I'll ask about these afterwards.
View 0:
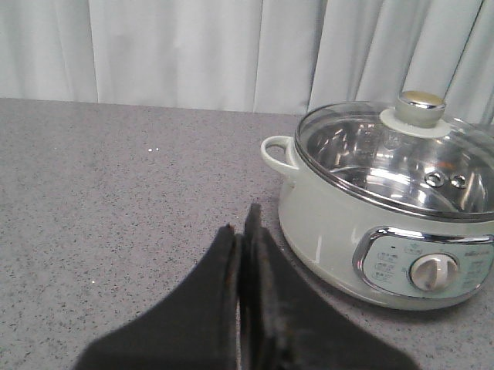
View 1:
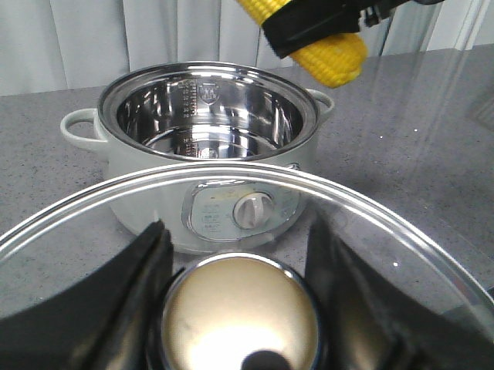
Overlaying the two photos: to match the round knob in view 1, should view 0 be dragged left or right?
left
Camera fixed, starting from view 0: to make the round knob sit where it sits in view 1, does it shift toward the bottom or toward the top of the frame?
toward the top
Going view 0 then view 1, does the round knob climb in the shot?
yes
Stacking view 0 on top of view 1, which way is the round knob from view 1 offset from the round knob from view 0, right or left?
left
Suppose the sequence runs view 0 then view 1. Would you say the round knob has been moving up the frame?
yes
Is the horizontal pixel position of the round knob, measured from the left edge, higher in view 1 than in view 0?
no
